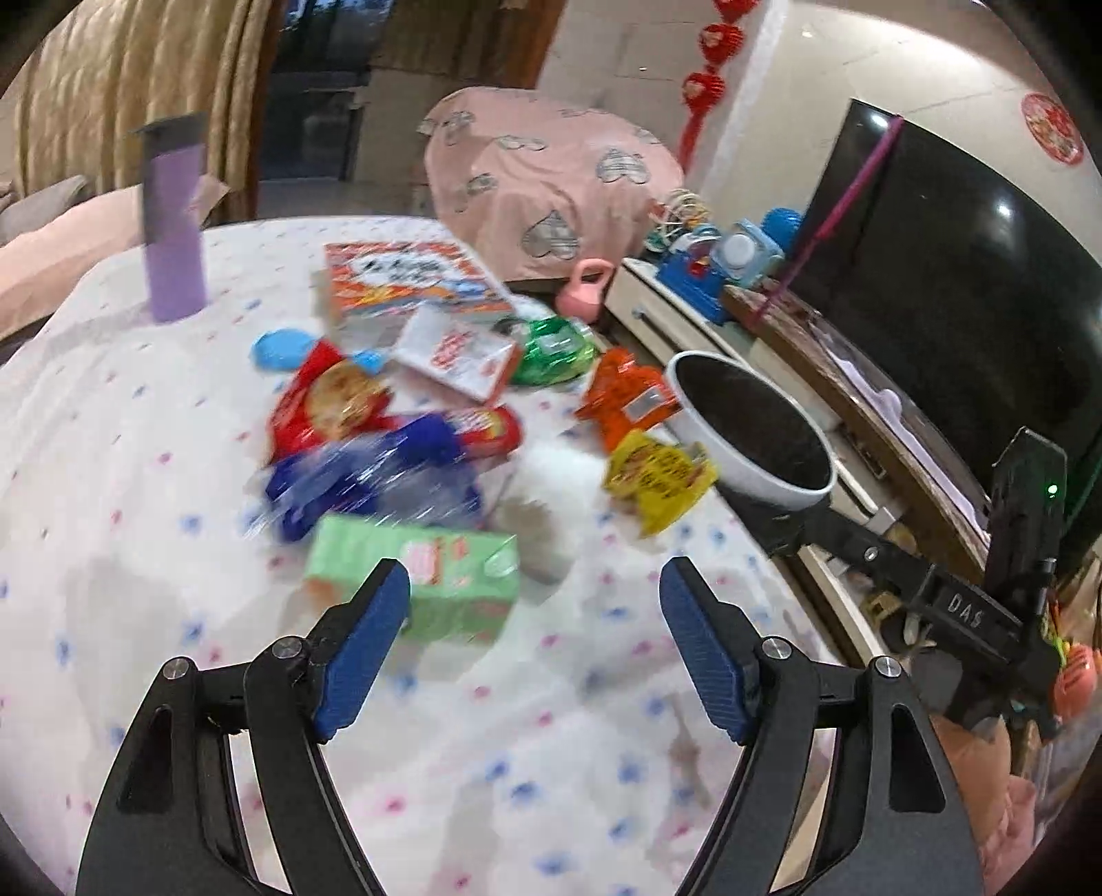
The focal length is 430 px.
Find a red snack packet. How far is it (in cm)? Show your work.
Position in the image: (629, 396)
Edges: (582, 418), (659, 370)
Apparent span = √((659 - 582)² + (418 - 370)²) = 91 px
Real span ≈ 6.6 cm
Depth = focal length · real span / apparent span = 430 · 6.6 / 91 = 31.2 cm
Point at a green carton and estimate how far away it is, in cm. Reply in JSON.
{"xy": [465, 577], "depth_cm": 16.0}
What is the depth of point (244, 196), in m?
1.44
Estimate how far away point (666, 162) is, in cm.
132.2
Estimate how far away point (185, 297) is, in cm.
27.8
